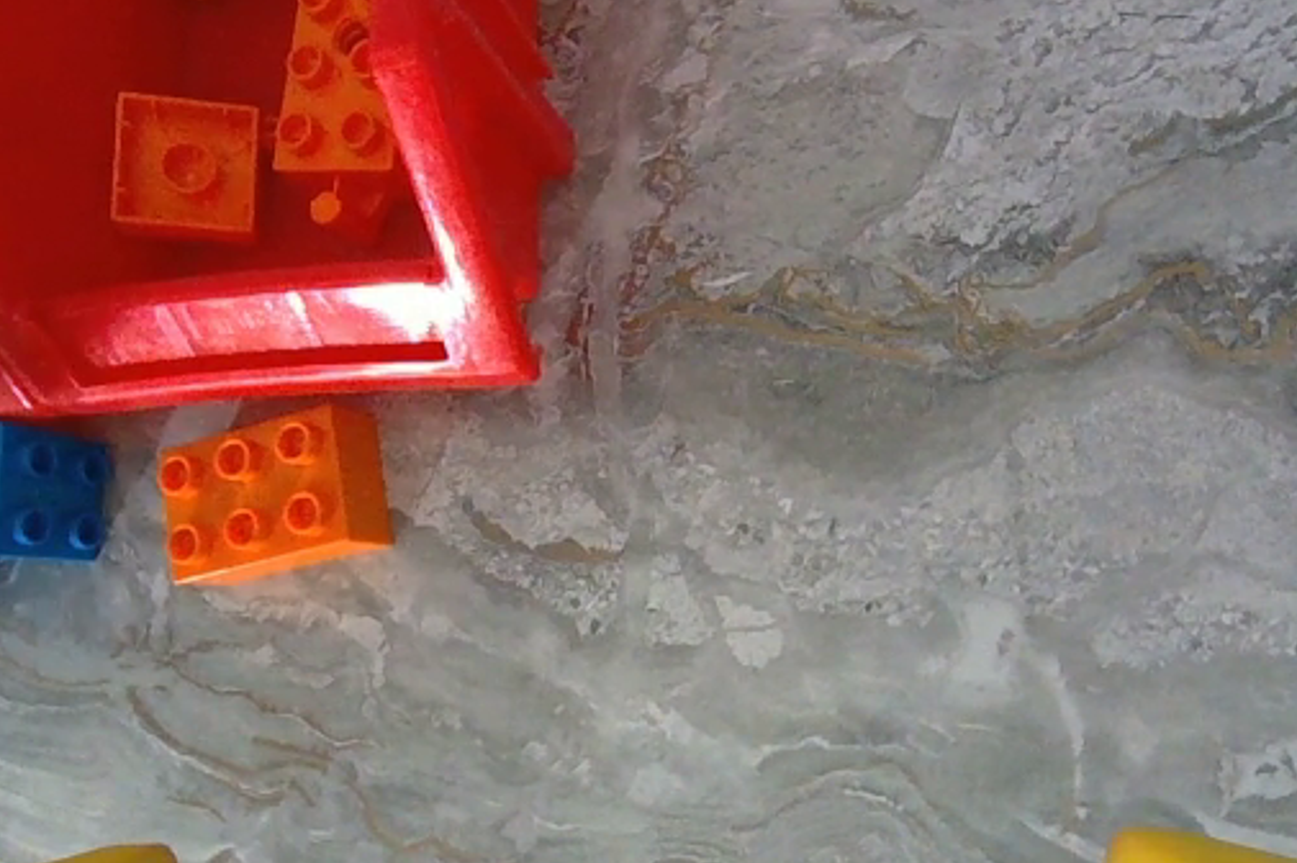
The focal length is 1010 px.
<question>Could you tell me how long the orange lego at (283, 494) is in the real world? Give it in cm. Return JSON.</question>
<answer>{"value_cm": 5.1}</answer>
<question>Hey, how wide's the orange lego at (283, 494)? Give it in cm. Return JSON.</question>
<answer>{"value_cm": 3.4}</answer>
